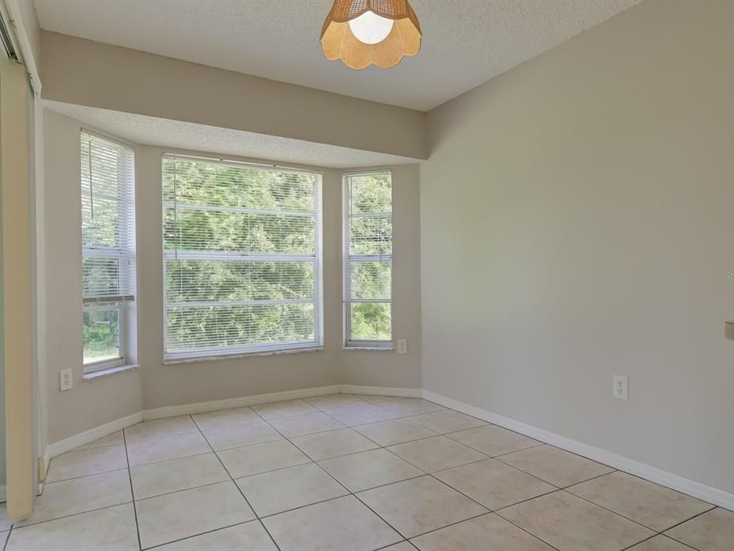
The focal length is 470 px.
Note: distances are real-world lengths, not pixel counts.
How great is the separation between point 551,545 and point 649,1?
104 inches

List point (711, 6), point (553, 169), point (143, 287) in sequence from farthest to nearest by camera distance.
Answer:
point (143, 287)
point (553, 169)
point (711, 6)

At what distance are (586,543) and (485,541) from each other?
0.40 metres

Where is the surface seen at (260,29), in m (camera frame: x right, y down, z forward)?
(-0.62, -1.42, 2.71)

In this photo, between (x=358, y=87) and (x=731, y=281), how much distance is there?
2658mm

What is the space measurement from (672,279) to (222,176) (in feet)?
10.6

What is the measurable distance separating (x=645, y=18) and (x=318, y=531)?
2966 mm

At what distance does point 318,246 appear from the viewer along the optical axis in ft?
14.2

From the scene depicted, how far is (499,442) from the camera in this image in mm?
3054

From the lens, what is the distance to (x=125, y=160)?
3453mm

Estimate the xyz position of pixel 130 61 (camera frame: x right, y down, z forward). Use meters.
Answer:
(-1.48, -1.34, 2.92)

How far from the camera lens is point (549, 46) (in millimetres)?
2945

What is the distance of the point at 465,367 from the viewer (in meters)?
3.70

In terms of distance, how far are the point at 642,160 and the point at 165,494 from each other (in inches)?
117

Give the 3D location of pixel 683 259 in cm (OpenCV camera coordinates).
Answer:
(155, -8, 233)

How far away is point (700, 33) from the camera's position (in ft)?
7.37

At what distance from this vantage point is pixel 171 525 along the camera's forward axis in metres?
2.02

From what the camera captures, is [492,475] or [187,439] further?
[187,439]

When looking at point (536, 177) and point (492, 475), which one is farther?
point (536, 177)

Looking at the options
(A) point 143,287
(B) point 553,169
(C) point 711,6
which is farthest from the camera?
(A) point 143,287

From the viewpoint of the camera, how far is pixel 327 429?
3318 mm

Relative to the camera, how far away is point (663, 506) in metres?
2.19

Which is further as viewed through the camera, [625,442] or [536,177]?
[536,177]
